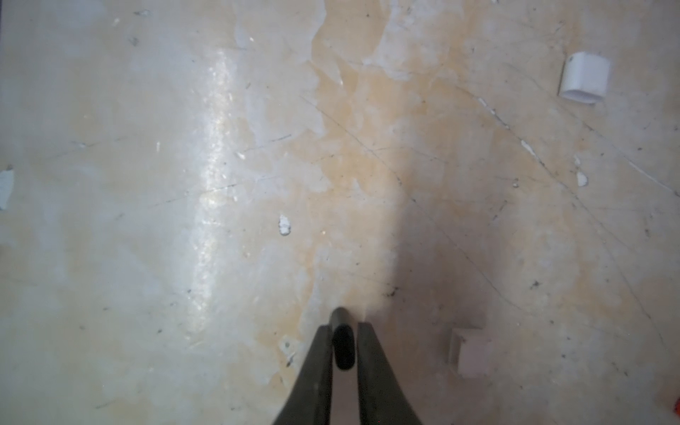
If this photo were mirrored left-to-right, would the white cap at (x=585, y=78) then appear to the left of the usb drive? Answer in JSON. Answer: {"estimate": "yes"}
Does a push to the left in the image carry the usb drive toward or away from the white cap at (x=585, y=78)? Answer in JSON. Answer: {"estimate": "away from"}
